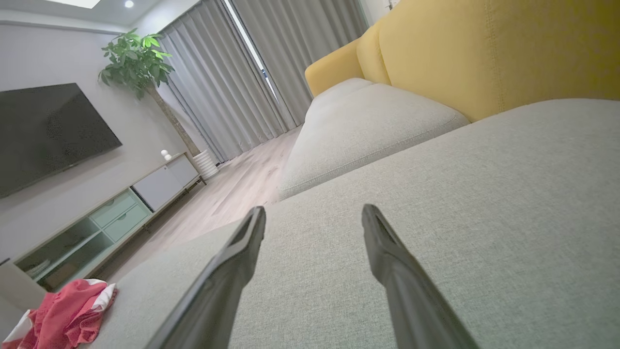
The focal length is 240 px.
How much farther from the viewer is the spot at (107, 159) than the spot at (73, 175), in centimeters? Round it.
34cm.

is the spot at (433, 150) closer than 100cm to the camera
Yes.

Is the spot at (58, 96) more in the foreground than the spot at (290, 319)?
No.

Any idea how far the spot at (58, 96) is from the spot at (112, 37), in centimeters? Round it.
148cm.

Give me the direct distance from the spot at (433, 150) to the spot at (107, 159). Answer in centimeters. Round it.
311cm.

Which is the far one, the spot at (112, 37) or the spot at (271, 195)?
The spot at (112, 37).

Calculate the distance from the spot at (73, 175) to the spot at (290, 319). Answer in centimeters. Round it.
285cm.

